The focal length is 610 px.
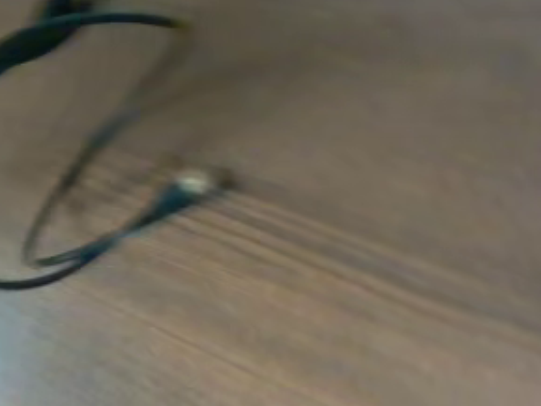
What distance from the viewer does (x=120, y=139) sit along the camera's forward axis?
451 millimetres

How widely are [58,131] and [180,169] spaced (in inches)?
4.53

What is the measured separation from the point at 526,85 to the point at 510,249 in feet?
0.323

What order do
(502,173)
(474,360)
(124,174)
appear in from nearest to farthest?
(474,360) → (502,173) → (124,174)

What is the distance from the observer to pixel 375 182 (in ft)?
1.299

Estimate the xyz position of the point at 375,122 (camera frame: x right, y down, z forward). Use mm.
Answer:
(62, -50, 408)

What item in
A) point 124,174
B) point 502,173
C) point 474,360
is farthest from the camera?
point 124,174

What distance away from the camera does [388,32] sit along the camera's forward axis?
425 millimetres

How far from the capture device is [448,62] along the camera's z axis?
409 mm

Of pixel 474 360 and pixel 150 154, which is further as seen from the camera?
pixel 150 154

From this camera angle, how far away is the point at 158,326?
1.306 ft

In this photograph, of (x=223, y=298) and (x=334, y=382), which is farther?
(x=223, y=298)

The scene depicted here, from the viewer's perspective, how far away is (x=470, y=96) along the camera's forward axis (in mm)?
399

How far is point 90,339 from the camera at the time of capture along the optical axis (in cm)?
40.6

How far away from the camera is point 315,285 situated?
384mm

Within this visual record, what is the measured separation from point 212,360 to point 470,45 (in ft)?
0.818

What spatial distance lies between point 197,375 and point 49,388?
0.367 feet

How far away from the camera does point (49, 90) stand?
19.06 inches

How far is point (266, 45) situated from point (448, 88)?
12.4cm

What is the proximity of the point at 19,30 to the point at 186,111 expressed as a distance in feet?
0.630

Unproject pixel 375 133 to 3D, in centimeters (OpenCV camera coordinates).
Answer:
(6.2, -4.2, 40.6)

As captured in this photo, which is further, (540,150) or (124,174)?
(124,174)

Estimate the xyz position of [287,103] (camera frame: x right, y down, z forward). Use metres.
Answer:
(0.009, -0.066, 0.427)
